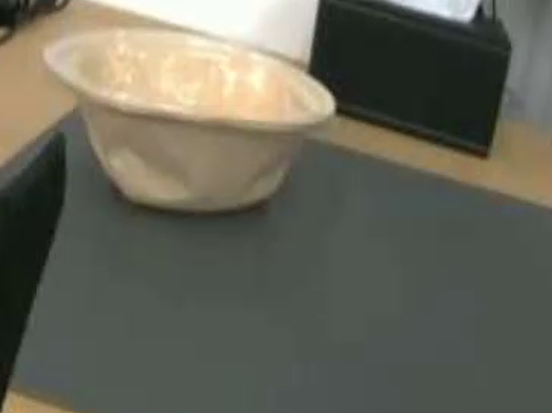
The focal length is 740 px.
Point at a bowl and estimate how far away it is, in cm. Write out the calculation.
Position in the image: (190, 116)
Endpoints: (76, 110), (312, 136)
Apparent size = sqrt((312 - 76)^2 + (136 - 110)^2) = 237 px
Physical size ≈ 16.2 cm
Distance = focal length * physical size / apparent size = 740 * 16.2 / 237 = 50.6 cm
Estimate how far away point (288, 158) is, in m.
0.545
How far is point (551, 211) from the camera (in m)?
0.679
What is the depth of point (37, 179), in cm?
11.8
